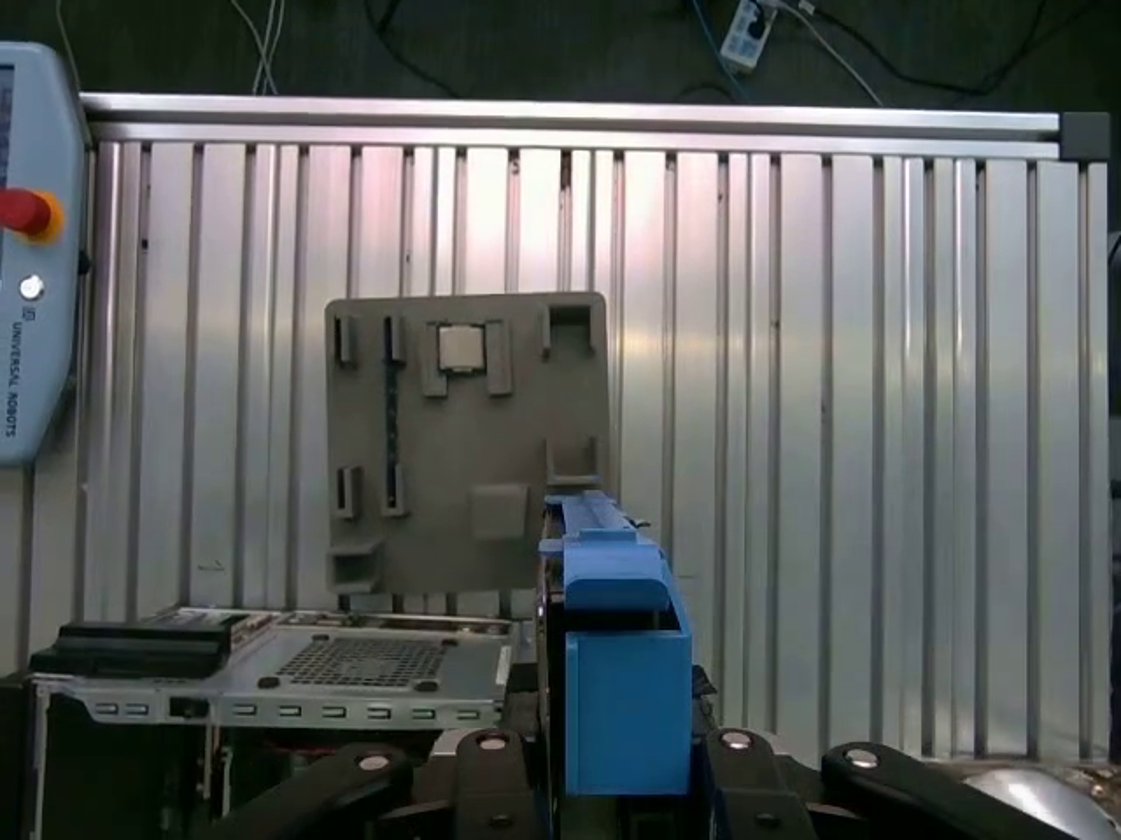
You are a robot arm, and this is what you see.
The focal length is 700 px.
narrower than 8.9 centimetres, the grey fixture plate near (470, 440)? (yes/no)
no
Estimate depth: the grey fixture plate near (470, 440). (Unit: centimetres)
51.2 centimetres
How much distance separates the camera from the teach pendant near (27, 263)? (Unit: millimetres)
480 millimetres
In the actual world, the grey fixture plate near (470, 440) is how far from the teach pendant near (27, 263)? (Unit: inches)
13.1 inches
